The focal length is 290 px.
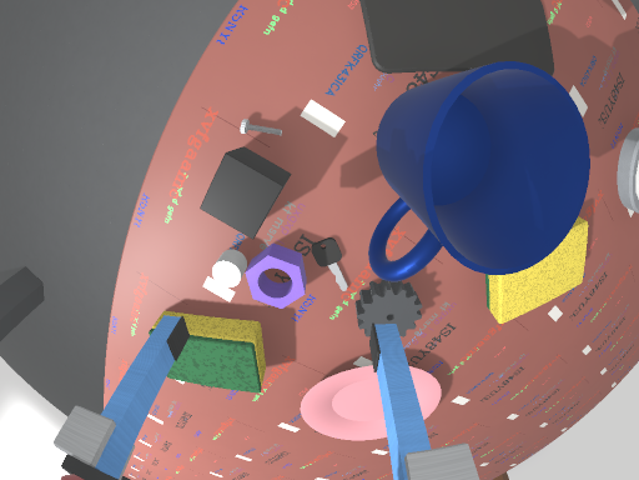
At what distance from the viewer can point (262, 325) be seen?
237 millimetres

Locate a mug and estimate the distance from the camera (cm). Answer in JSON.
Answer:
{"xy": [482, 169], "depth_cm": 17.5}

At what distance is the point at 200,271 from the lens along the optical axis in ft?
0.714

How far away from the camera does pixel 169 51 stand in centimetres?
85.7

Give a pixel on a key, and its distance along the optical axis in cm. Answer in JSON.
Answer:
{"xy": [330, 259], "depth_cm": 20.6}

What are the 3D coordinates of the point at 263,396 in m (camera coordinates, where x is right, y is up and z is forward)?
(-0.062, -0.174, 0.281)

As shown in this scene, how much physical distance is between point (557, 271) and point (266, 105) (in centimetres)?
25.9

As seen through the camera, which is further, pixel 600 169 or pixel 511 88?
pixel 600 169

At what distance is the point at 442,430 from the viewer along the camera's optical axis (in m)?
0.317

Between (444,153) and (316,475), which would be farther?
(316,475)

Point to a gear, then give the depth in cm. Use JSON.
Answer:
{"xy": [387, 304], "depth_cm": 20.3}

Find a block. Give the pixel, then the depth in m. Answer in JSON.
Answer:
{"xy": [243, 190], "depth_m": 0.153}

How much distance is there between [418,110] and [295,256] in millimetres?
130

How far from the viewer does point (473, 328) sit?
237mm

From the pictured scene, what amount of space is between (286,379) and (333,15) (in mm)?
312

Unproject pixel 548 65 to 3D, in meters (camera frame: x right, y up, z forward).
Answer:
(0.169, 0.129, 0.135)

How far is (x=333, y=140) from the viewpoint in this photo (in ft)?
0.578

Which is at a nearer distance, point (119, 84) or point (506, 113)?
point (506, 113)

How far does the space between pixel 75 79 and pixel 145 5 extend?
499mm

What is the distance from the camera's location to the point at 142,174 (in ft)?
3.484

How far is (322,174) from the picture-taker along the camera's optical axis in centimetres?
18.5

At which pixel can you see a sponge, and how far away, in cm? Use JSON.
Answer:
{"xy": [220, 353], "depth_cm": 20.9}

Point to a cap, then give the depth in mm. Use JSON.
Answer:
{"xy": [230, 268], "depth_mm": 193}
